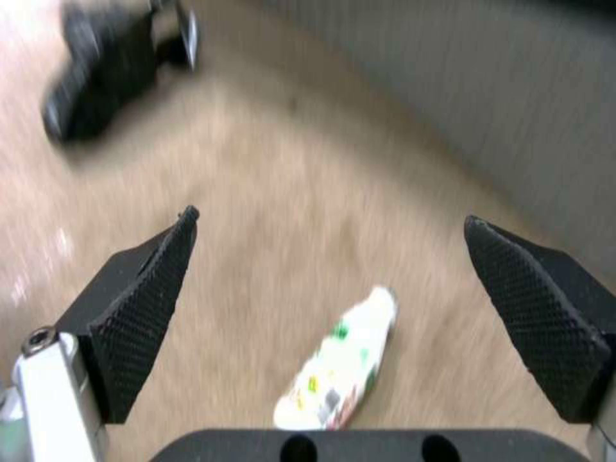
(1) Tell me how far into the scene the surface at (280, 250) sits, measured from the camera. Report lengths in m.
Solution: I'd say 0.343m.
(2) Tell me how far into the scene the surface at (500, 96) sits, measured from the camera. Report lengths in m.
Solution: I'd say 0.360m.
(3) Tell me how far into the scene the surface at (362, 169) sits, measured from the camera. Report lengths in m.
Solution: I'd say 0.405m.
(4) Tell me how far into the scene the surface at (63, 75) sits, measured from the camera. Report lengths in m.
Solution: I'd say 0.422m.
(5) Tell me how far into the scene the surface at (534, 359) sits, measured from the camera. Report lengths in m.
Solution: I'd say 0.089m.
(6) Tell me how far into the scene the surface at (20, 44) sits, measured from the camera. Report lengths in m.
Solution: I'd say 0.526m.
